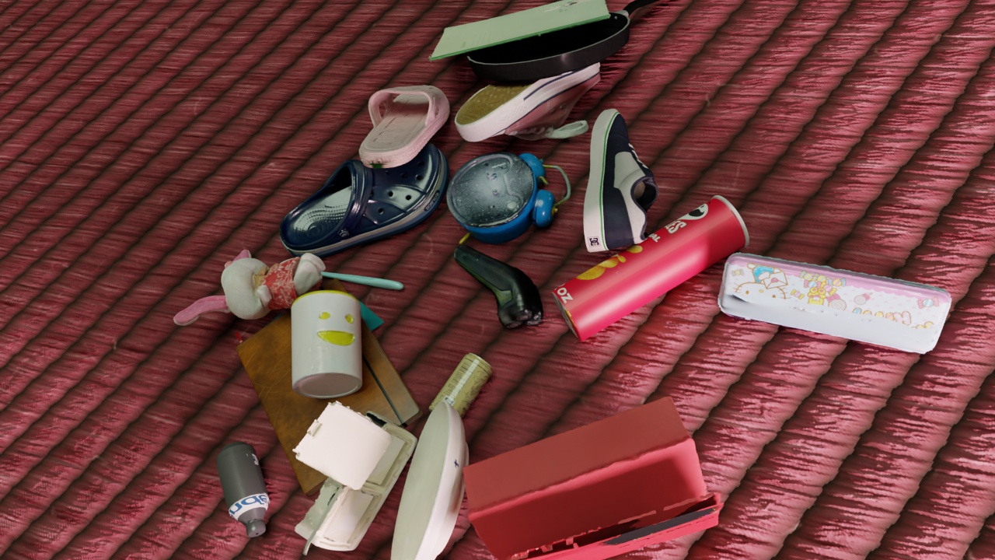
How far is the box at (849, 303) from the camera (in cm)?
75.6
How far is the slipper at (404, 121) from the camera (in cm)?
97.5
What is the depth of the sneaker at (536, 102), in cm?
96.5
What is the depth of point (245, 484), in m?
0.80
